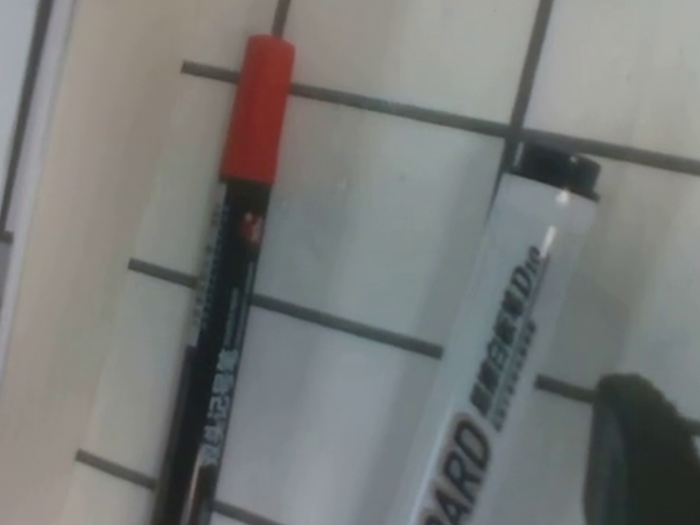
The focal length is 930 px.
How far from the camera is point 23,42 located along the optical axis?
0.149 metres

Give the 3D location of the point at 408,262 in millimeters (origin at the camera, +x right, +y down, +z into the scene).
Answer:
(10, 0, 166)

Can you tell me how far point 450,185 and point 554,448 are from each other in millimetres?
48

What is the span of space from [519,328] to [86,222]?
0.080 metres

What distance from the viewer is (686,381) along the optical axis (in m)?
0.149

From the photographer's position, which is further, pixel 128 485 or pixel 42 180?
pixel 128 485

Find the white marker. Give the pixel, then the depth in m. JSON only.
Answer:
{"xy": [491, 393], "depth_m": 0.147}

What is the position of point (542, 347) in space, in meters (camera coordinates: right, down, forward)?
(0.031, 0.014, 0.149)

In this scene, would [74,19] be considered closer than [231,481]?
Yes

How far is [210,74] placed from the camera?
0.591ft

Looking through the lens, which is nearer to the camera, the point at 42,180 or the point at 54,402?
the point at 42,180

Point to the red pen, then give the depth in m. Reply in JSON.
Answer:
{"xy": [206, 347], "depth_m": 0.171}

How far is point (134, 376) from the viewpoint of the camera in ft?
0.606

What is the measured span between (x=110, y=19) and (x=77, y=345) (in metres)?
0.061

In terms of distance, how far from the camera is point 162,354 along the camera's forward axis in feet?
0.600

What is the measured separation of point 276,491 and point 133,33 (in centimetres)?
8.8

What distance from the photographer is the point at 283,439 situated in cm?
17.3

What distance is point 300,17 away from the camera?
0.174 m

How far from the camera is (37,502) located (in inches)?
7.10
